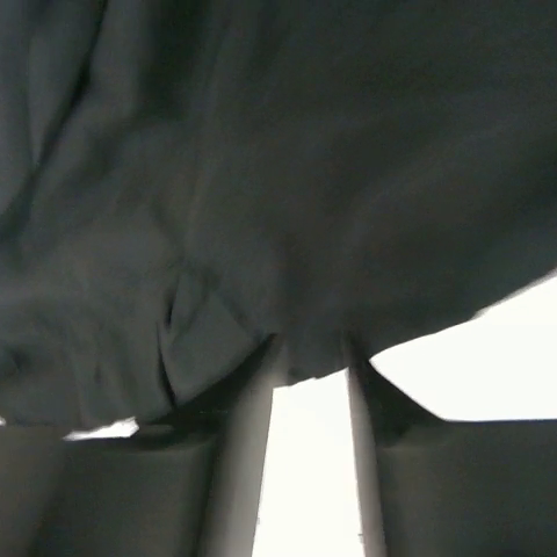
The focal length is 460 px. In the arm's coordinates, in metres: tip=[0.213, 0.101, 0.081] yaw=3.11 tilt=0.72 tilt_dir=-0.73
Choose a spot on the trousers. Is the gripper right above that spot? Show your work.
Trousers: at (337, 197)
Going straight down, the gripper lands at: (374, 286)
Error right in the picture ~ -0.018 m
Error up in the picture ~ 0.033 m
Picture right, in the arm's axes = (cos(yaw), sin(yaw)) = (cos(3.11), sin(3.11)) = (-1.000, 0.032)
Picture up, in the arm's axes = (-sin(yaw), cos(yaw)) = (-0.032, -1.000)
Move = error right * picture right + error up * picture up = -0.018 * (-1.000, 0.032) + 0.033 * (-0.032, -1.000) = (0.017, -0.034) m
Goal = tip + move = (0.213, 0.101) + (0.017, -0.034) = (0.230, 0.067) m
Distance to move = sqrt(0.017**2 + (-0.034)**2) = 0.038 m
Lined up (within 0.02 m)? 0.038 >= 0.02, so no
